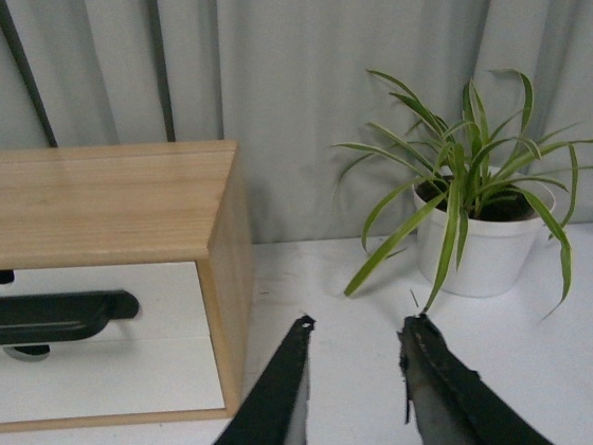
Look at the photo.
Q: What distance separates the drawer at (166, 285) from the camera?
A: around 13 inches
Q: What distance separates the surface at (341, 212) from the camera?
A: around 26 inches
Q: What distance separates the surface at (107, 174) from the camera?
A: around 18 inches
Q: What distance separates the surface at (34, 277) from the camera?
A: around 13 inches
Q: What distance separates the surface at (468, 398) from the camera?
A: around 3 inches
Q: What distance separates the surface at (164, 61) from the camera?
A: around 21 inches
